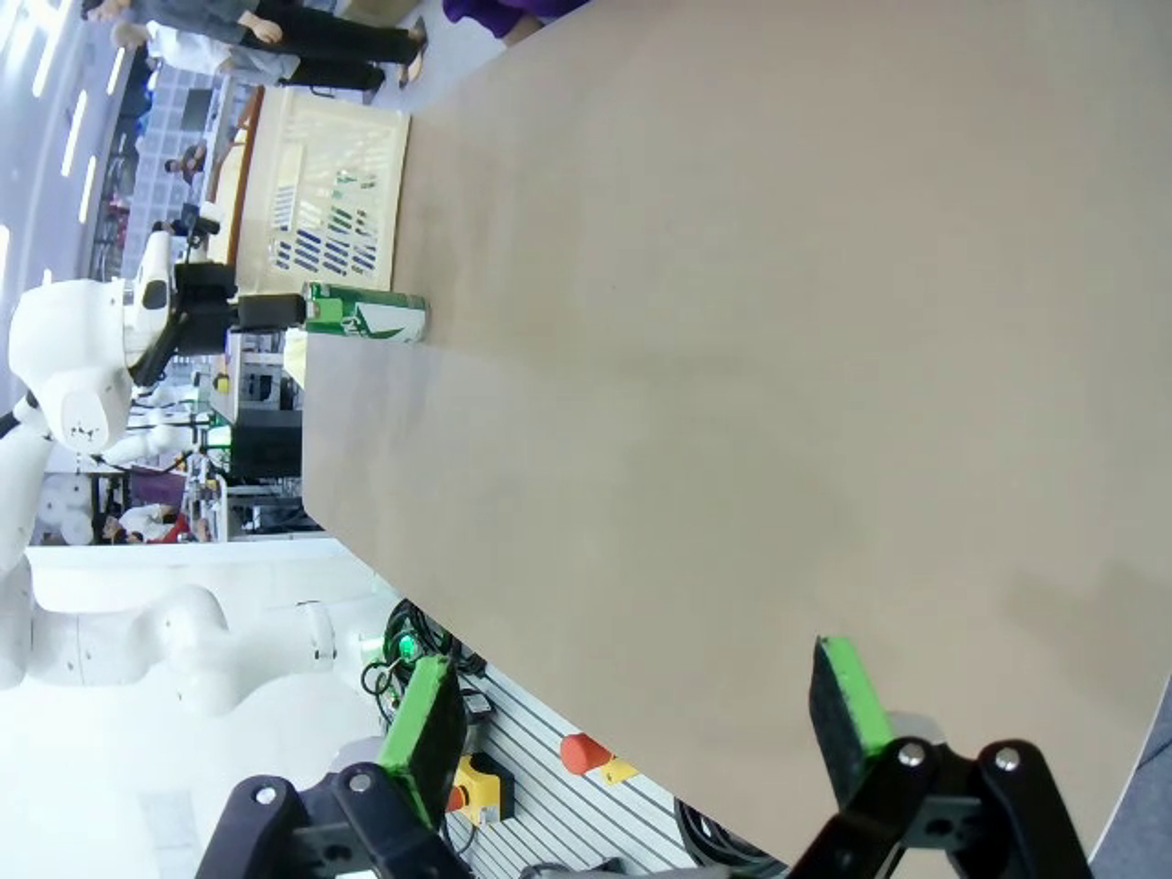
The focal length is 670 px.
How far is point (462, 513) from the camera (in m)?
0.597
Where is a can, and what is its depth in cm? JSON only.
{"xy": [336, 310], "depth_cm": 57.0}
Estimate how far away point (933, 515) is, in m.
0.252
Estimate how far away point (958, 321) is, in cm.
23.9
